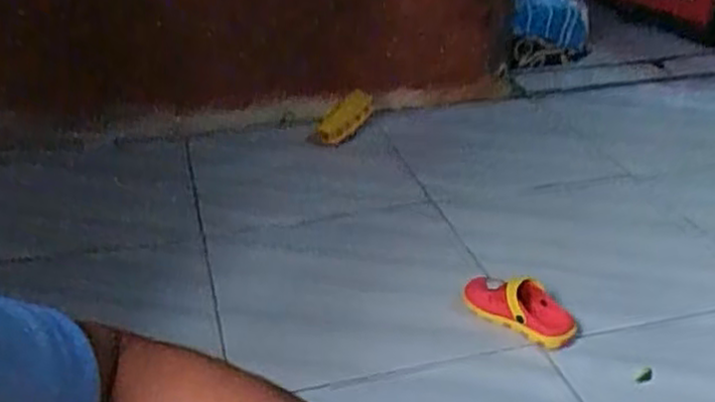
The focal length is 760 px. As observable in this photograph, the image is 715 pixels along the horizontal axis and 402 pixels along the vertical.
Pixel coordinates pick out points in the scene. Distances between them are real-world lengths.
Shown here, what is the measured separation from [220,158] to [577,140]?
71.7 cm

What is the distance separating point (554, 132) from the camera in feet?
5.13

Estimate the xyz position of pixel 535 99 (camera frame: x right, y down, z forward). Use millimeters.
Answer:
(379, -217, 1616)

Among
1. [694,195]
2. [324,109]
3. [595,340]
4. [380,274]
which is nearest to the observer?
[595,340]

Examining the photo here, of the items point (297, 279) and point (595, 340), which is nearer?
point (595, 340)

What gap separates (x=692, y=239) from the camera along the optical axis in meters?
1.18

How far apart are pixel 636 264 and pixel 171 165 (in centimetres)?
85.6

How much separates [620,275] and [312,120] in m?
0.65

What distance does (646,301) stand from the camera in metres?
1.06

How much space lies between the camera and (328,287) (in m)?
1.20

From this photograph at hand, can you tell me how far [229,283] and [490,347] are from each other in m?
0.49

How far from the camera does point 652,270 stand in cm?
112.5

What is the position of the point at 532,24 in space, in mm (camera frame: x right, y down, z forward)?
(353, -356, 1535)

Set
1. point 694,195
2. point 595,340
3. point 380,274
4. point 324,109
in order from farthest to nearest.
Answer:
point 324,109 → point 694,195 → point 380,274 → point 595,340

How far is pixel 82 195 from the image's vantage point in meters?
1.40

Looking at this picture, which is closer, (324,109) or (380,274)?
(380,274)

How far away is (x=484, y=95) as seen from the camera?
163.3 cm

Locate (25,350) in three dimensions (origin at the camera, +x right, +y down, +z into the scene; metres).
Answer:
(-0.136, 0.061, 0.311)

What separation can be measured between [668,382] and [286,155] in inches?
32.35

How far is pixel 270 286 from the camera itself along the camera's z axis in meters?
1.25

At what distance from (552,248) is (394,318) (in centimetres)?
32.5

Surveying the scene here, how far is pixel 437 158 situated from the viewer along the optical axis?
149.6cm
